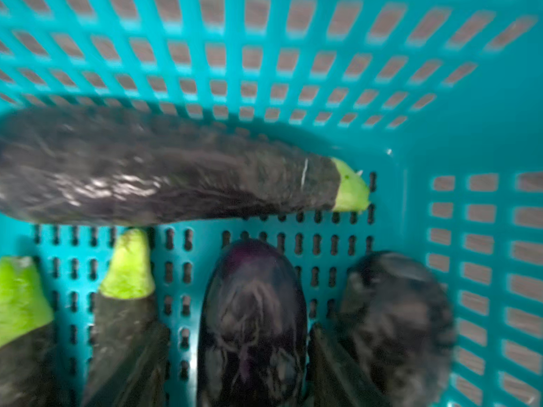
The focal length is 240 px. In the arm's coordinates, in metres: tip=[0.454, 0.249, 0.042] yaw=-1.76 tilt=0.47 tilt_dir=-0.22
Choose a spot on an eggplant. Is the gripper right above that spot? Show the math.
Eggplant: pixel (251, 325)
Going straight down, the gripper lands at: (247, 333)
Error right in the image ≈ 0.001 m
Error up in the image ≈ 0.012 m
Image right, in the arm's axes = (cos(yaw), sin(yaw)) = (cos(-1.76), sin(-1.76)) = (-0.188, -0.982)
Image up, in the arm's axes = (-sin(yaw), cos(yaw)) = (0.982, -0.188)
Move = error right × image right + error up × image up = 0.001 × (-0.188, -0.982) + 0.012 × (0.982, -0.188) = (0.012, -0.003) m
Target = tip + move = (0.454, 0.249) + (0.012, -0.003) = (0.466, 0.246) m
Distance to move = √(0.012² + (-0.003)²) = 0.012 m
Lined up (within 0.02 m)? 0.012 < 0.02, so yes
